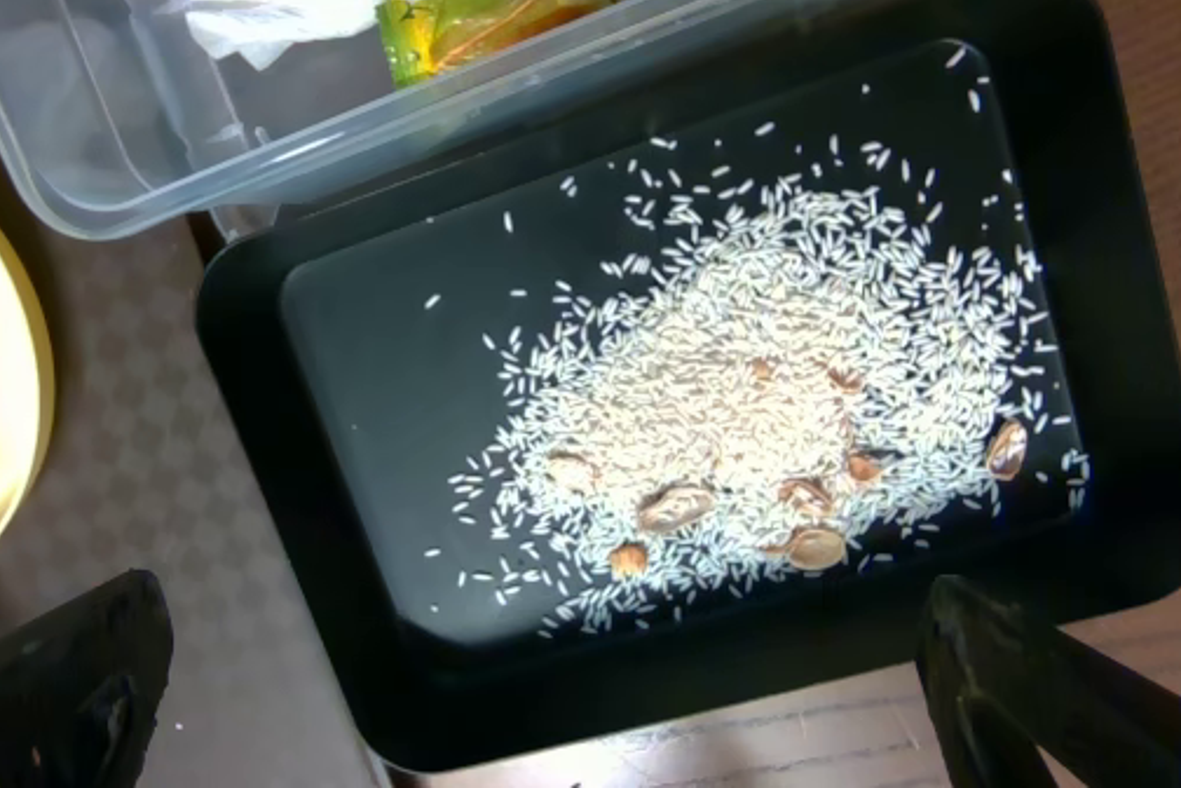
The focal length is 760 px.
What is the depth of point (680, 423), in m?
0.26
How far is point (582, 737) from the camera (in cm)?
24.7
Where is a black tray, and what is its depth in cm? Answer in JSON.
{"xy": [465, 697], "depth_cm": 28.5}
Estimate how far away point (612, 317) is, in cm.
26.1
